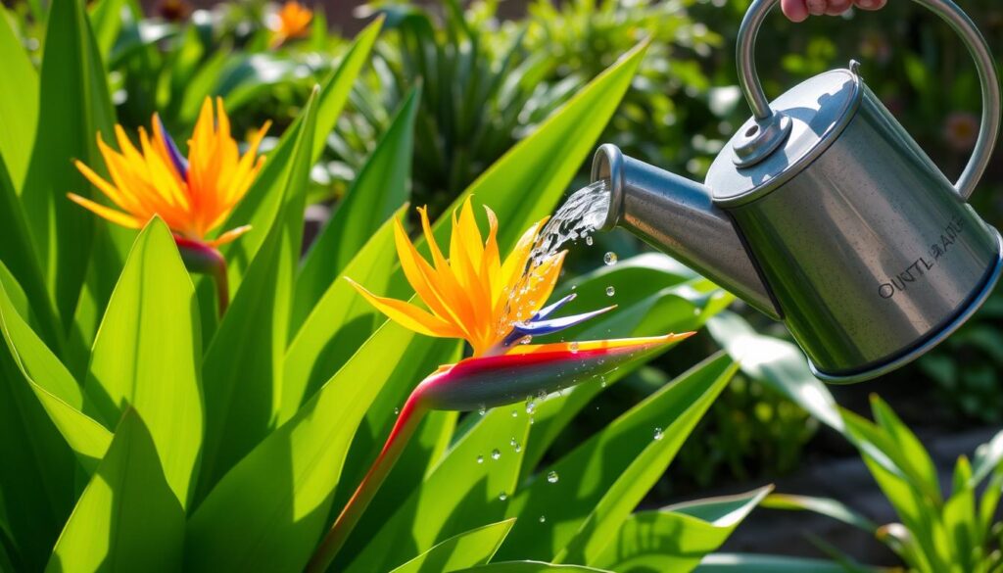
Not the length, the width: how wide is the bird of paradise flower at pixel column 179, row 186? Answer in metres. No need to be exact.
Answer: 0.14 m
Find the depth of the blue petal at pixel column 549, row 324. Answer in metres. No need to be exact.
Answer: 1.08 m
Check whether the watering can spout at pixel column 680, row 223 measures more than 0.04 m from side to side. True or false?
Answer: true
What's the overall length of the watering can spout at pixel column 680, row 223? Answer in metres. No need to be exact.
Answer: 0.17 m
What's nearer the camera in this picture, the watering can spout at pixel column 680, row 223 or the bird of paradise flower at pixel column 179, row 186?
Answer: the watering can spout
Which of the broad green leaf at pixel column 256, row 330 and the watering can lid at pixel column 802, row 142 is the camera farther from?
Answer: the broad green leaf
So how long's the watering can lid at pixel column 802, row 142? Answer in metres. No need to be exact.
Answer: 0.13 m
